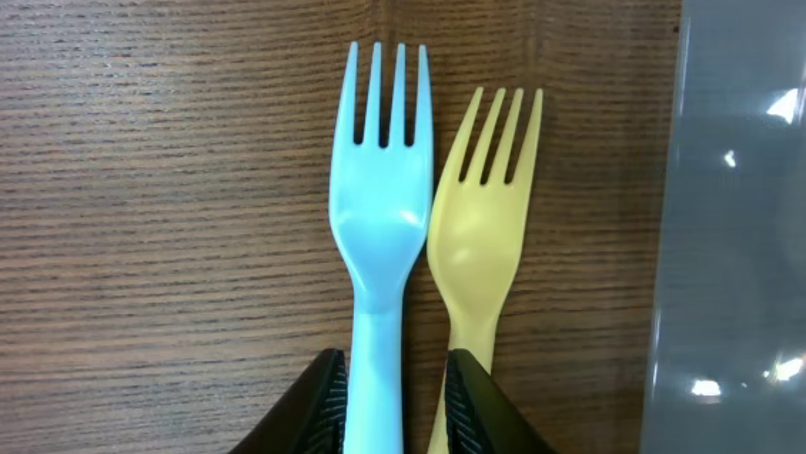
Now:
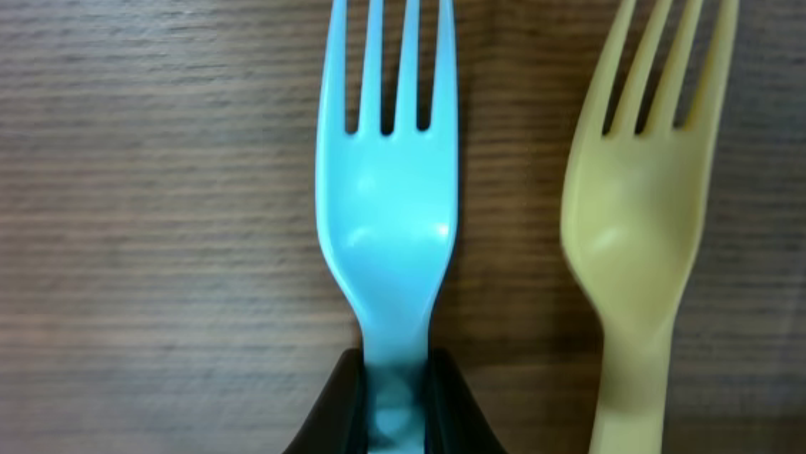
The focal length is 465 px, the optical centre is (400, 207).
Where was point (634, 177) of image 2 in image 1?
[481, 217]
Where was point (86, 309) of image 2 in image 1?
[72, 336]
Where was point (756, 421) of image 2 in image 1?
[602, 398]
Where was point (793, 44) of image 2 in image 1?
[578, 127]
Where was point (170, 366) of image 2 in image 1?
[141, 382]
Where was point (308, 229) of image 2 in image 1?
[255, 261]
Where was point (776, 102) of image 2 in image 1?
[574, 163]
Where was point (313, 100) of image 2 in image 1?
[256, 169]
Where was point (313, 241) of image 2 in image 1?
[258, 273]
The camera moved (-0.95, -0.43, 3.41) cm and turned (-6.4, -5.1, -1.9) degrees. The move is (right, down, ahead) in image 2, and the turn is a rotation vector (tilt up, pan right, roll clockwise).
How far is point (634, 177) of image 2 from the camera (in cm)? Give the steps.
Same point in image 1: (481, 217)
Lens distortion: small
Corrected for the turn = (481, 217) rotated by (6.4, 5.1, 1.9) degrees = (525, 168)
Shift in x = 525 − 634 = -109 px
Pixels from centre = 525 − 400 = 125 px
Depth = (focal length × move right − pixels from centre × move ahead) ÷ shift = (465 × (-0.95) − 125 × 3.41) ÷ (-109) = (-441.75 − 426.25) ÷ (-109) = -868 ÷ (-109) = 8.0 cm
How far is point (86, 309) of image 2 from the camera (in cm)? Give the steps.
Same point in image 1: (72, 336)
Lens distortion: small
Corrected for the turn = (72, 336) rotated by (6.4, 5.1, 1.9) degrees = (134, 267)
Shift in x = 134 − 86 = 48 px
Pixels from centre = 134 − 400 = -266 px
Depth = (focal length × move right − pixels from centre × move ahead) ÷ shift = (465 × (-0.95) − (-266) × 3.41) ÷ 48 = (-441.75 − (-907.06)) ÷ 48 = 465.31 ÷ 48 = 9.7 cm
